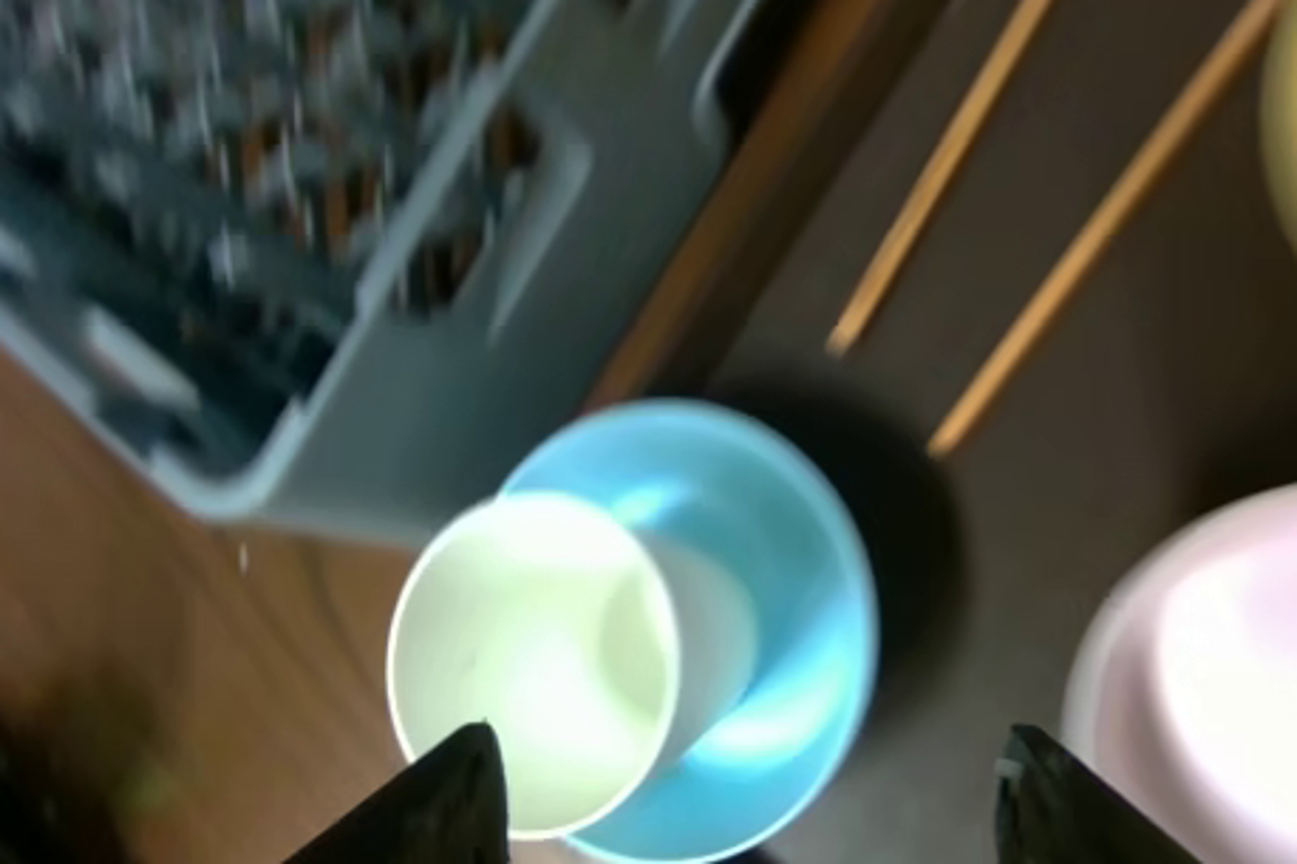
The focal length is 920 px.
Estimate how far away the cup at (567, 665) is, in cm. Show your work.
Physical size ≈ 7.7 cm
Endpoints: (422, 553), (680, 752)
Size in pixels = √((680 - 422)² + (752 - 553)²) = 326 px
Distance from the camera = focal length · physical size / size in pixels = 920 · 7.7 / 326 = 21.7 cm
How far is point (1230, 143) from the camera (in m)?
0.253
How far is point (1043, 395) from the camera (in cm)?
26.1
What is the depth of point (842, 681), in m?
0.233
